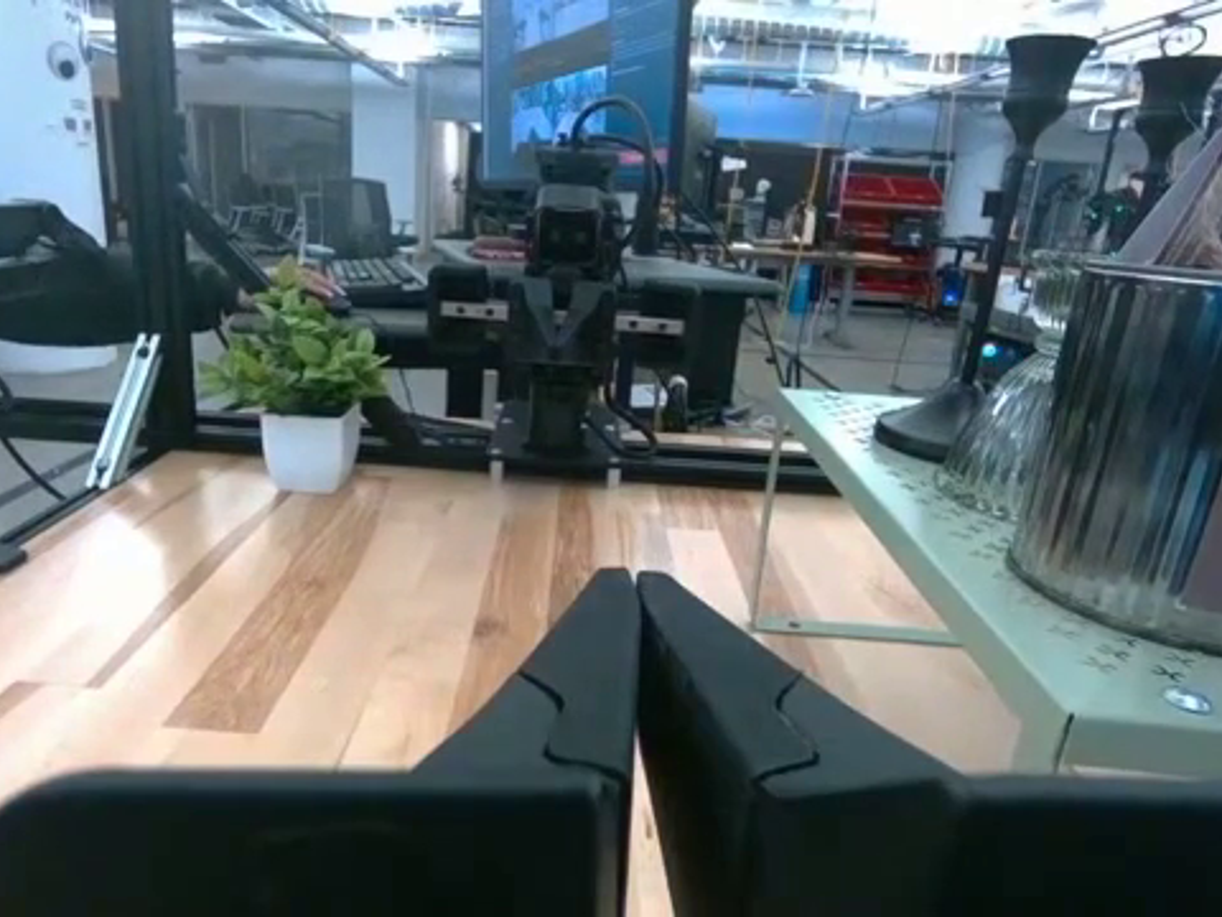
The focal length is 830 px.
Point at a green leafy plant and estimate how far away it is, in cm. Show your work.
Location: (296, 368)
Edge pixels: (254, 329), (353, 405)
Size in the image = √((353 - 254)² + (405 - 329)²) = 125 px
True size ≈ 9.6 cm
Distance = focal length × true size / size in the image = 830 × 9.6 / 125 = 63.7 cm
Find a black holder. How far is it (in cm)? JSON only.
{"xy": [920, 429], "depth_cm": 36.5}
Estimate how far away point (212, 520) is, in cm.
62.3
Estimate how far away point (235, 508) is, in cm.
64.9
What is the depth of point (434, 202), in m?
4.124
